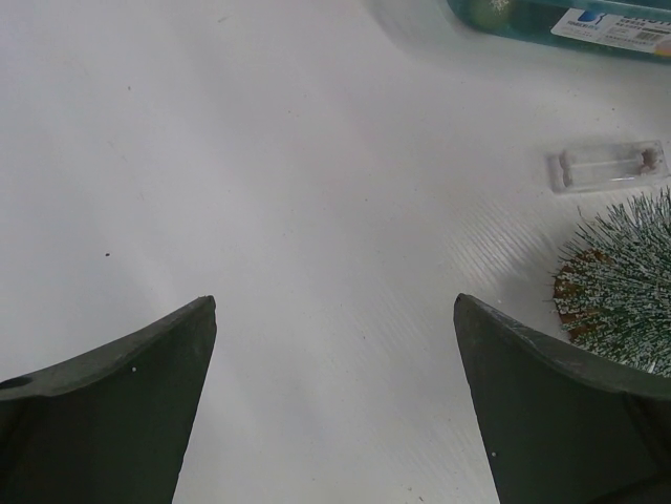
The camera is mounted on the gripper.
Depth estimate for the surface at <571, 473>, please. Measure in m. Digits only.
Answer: 0.08
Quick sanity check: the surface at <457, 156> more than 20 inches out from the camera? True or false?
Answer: False.
